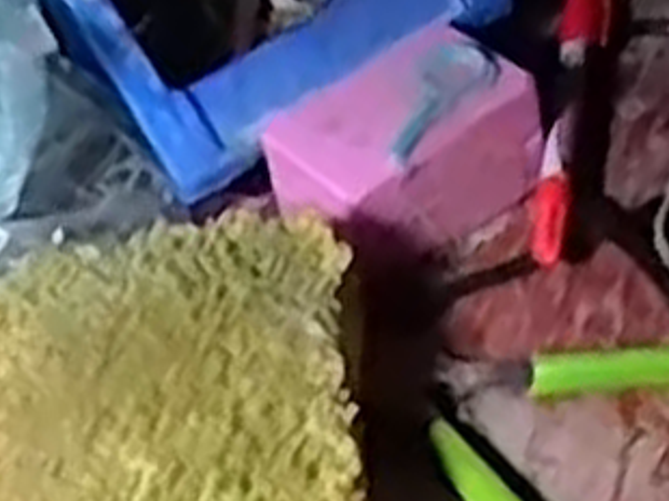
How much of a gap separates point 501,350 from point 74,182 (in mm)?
126

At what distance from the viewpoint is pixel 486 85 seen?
456mm

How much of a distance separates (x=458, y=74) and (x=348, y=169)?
0.155 ft

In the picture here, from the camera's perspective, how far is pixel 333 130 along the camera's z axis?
1.505 ft

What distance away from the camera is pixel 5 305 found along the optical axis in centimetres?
41.2

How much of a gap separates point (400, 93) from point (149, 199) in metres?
0.076

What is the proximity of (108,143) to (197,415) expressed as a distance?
112mm

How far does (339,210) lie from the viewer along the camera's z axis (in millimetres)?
438

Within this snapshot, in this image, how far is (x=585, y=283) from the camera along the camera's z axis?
17.62 inches

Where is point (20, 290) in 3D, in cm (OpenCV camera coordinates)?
(-7.7, 1.0, 41.5)

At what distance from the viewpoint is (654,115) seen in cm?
50.0

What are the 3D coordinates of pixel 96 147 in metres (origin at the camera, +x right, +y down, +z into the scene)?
(-0.065, -0.028, 0.460)

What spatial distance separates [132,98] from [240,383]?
0.369 ft

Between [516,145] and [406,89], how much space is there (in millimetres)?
37

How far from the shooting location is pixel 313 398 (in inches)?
14.62

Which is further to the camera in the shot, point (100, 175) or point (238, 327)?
point (100, 175)

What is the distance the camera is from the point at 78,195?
454 millimetres

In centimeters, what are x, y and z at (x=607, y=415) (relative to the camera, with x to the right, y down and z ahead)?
(6.8, 4.2, 41.3)

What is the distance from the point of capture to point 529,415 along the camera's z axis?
416 mm
